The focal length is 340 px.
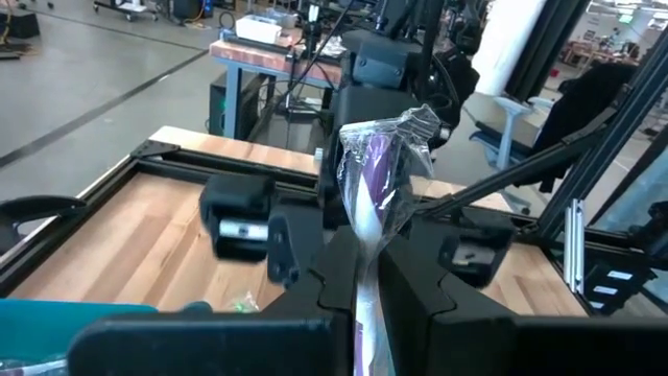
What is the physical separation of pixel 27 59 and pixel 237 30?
2.778 metres

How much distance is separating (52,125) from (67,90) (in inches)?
25.34

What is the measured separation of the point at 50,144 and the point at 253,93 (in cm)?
128.5

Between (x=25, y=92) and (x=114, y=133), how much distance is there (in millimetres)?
900

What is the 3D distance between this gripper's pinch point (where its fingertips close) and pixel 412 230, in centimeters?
8.8

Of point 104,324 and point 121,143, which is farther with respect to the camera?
point 121,143

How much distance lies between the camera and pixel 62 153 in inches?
78.91

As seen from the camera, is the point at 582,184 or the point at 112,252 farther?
the point at 582,184

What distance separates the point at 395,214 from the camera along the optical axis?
0.317 feet

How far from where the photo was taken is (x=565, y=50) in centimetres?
434.7

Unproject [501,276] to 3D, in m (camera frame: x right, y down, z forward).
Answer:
(0.260, 0.134, 0.527)

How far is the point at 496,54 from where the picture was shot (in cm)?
458.3

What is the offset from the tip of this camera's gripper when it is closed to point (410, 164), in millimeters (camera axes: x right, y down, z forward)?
(10, -26, -17)

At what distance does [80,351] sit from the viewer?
1.38 inches

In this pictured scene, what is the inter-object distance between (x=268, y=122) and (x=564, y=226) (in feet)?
6.774

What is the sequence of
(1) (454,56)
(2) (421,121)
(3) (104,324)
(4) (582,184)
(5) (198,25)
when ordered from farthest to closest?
(5) (198,25) → (1) (454,56) → (4) (582,184) → (2) (421,121) → (3) (104,324)

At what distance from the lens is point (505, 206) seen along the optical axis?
27.17 inches

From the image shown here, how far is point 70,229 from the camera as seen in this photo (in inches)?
16.48

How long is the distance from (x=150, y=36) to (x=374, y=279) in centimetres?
534.9

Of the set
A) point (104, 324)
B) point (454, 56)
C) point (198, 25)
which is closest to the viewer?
point (104, 324)

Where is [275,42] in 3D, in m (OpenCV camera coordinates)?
(-0.280, -0.681, 1.546)

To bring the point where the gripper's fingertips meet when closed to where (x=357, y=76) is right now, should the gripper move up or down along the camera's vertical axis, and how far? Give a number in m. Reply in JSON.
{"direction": "up", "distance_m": 0.098}

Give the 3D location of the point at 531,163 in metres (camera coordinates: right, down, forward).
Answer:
(0.310, -0.043, 0.531)

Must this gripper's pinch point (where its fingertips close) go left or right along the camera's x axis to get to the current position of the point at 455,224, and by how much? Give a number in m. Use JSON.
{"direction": "right", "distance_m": 0.064}

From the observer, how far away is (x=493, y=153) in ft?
6.822

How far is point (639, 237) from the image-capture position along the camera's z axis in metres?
0.649
